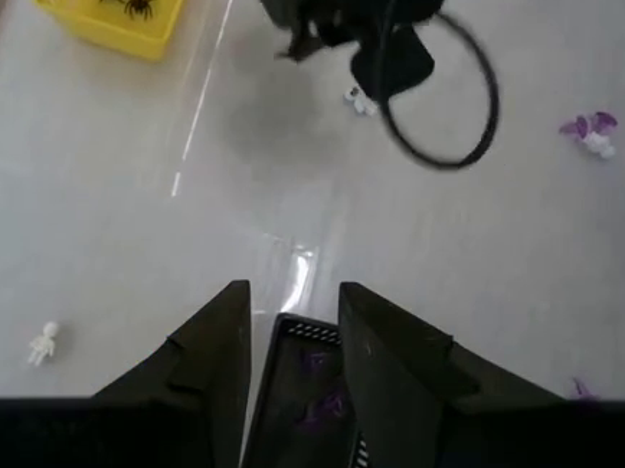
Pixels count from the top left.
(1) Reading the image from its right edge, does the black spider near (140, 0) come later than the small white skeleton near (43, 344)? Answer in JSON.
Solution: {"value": "no"}
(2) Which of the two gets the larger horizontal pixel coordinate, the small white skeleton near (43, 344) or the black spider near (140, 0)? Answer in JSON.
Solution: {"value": "the black spider"}
